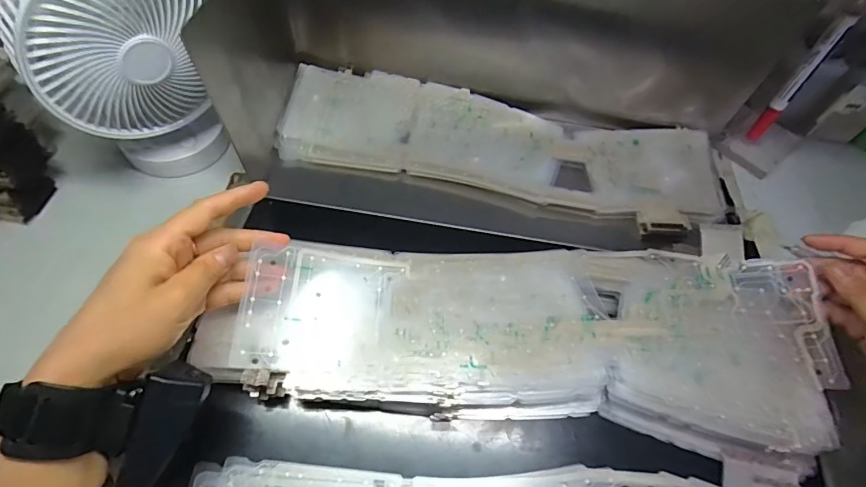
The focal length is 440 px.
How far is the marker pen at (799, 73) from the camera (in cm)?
44.6
